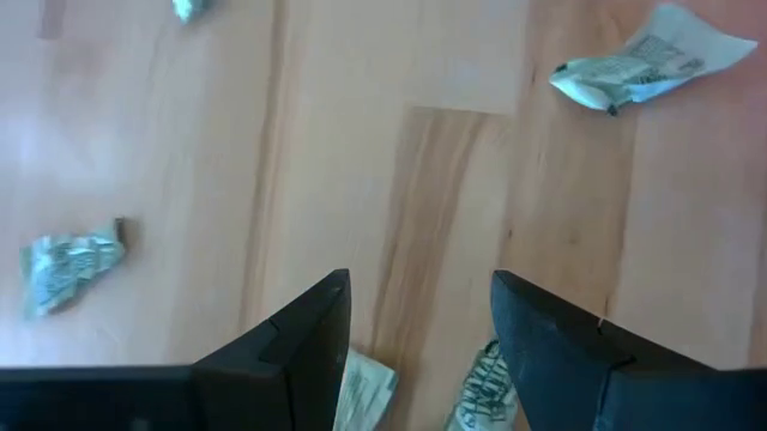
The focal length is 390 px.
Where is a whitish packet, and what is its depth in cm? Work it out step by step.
Location: (677, 49)
Edge pixels: (562, 91), (713, 28)
Apparent size = sqrt((713 - 562)^2 + (91 - 28)^2) = 164 px
True size ≈ 5.4 cm
Depth = focal length * true size / apparent size = 390 * 5.4 / 164 = 12.8 cm
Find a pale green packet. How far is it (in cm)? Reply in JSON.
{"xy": [65, 259], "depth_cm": 16.4}
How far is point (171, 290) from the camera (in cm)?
16.3
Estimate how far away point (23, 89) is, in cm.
17.8
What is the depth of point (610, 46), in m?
0.143
